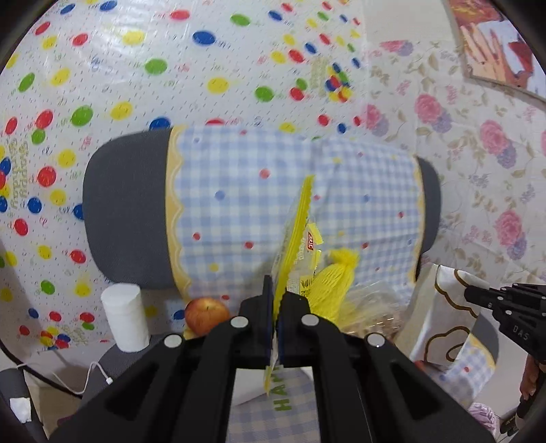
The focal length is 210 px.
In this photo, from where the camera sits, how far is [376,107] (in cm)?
64.2

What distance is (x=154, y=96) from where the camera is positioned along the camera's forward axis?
0.314m

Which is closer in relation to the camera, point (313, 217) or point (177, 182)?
point (177, 182)

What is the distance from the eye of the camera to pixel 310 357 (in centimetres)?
6.6

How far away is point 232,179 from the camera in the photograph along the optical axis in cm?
31.9

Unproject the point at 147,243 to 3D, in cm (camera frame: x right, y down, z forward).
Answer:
(-20.0, 2.2, 29.5)

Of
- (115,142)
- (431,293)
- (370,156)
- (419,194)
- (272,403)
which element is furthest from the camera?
(419,194)

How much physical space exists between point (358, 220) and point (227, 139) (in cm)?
28.9

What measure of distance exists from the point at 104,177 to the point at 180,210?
0.504 ft

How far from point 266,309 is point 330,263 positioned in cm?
32.2

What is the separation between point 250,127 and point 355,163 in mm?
216

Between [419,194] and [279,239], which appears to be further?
[419,194]

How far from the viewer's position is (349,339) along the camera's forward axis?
0.071 metres

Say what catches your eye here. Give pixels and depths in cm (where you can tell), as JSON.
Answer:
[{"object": "grey office chair", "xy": [126, 211], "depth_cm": 27.7}, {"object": "blue checked cloth", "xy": [239, 190], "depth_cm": 32.1}, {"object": "white paper roll", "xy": [125, 316], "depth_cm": 24.7}, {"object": "apple", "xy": [206, 315], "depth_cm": 32.0}, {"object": "yellow-and-clear snack wrapper", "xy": [300, 234]}]

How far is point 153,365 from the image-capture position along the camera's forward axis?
0.170 feet

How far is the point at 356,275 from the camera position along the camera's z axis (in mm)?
438

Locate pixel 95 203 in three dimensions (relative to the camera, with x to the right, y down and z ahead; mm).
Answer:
(-295, -43, 255)

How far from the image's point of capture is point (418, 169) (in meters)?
0.438
